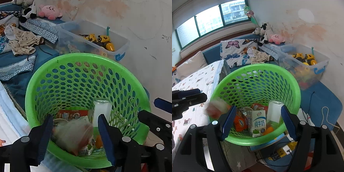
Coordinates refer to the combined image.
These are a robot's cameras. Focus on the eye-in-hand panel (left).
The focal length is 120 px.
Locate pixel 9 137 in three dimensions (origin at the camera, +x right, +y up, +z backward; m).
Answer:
(-0.135, -0.093, -0.168)

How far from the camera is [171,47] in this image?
60.2 cm

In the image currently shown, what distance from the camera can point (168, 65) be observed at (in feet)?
2.193

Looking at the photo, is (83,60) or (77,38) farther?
(77,38)

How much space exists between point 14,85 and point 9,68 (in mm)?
171

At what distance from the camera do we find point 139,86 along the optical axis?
27.8cm

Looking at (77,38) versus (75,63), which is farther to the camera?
(77,38)

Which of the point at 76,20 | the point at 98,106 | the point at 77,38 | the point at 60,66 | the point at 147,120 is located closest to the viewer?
the point at 147,120

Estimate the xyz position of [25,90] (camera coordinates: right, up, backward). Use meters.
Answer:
(-0.328, -0.022, -0.593)

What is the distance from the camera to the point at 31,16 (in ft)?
2.928

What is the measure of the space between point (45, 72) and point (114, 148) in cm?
23.1

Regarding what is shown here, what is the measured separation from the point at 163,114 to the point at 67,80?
3.034ft

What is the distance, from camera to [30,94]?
0.204 m

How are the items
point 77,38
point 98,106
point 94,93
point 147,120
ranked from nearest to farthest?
point 147,120 < point 98,106 < point 94,93 < point 77,38

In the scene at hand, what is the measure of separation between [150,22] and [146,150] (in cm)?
79.7

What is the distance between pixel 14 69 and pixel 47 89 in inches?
21.01

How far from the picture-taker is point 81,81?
0.371 m

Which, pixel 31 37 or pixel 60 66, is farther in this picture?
pixel 31 37

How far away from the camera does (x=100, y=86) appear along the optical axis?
1.228 feet

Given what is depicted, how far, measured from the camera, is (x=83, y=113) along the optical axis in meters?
0.386

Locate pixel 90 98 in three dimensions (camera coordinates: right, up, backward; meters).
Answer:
(0.017, -0.042, -0.421)

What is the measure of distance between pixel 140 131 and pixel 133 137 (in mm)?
19

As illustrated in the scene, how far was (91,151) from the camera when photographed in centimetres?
30.9
